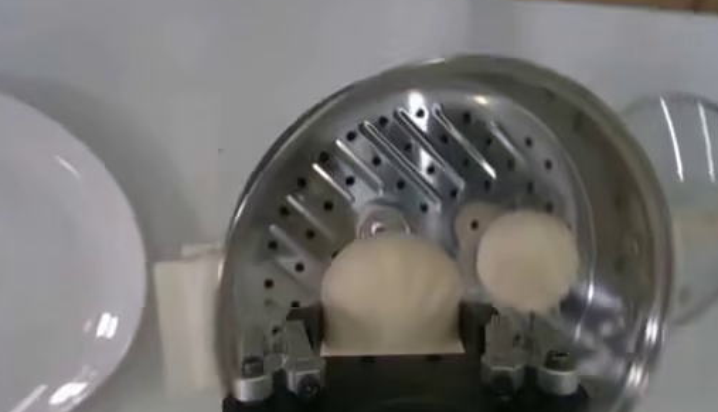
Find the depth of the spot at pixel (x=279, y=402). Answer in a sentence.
From the viewpoint of this photo, the spot at pixel (x=279, y=402) is 14.2 centimetres away.
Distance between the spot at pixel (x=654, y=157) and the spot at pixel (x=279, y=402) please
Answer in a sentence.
In the real scene, the spot at pixel (x=654, y=157) and the spot at pixel (x=279, y=402) are separated by 55.2 centimetres, point to point.
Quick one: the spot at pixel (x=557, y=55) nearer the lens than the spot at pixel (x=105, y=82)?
No
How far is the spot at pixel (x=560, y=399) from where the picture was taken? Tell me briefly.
The spot at pixel (x=560, y=399) sits 14.1 centimetres from the camera.
